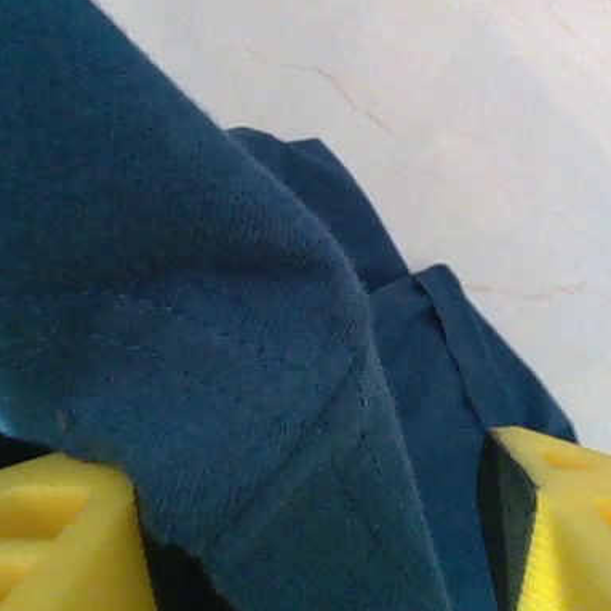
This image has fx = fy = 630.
Would the gripper have to move left or right to meet the navy cloth at (77, 271)?
1) left
2) right
Answer: 1) left
